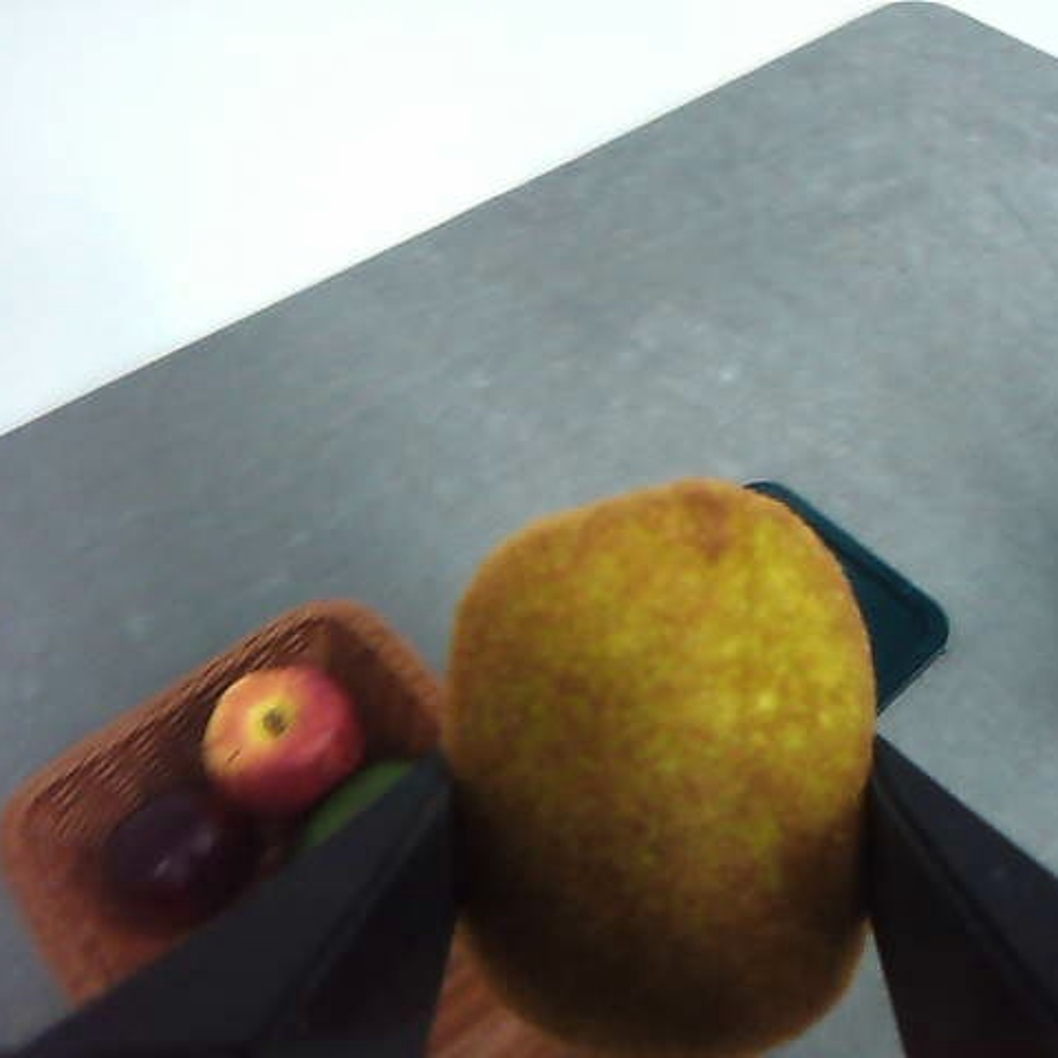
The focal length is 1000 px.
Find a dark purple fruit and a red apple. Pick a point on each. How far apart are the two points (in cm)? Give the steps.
Dark purple fruit: pixel (186, 854), depth ≈ 44.4 cm
Red apple: pixel (283, 739), depth ≈ 46.3 cm
Difference across the image ≈ 5.8 cm
Depth difference = 46.3 - 44.4 = 1.9 cm
Straight-line distance = √(difference across the image² + depth difference²) = √(5.8² + 1.9²) = 6.1 cm
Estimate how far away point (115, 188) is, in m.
0.631
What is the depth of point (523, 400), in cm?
70.8
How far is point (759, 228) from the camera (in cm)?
83.1
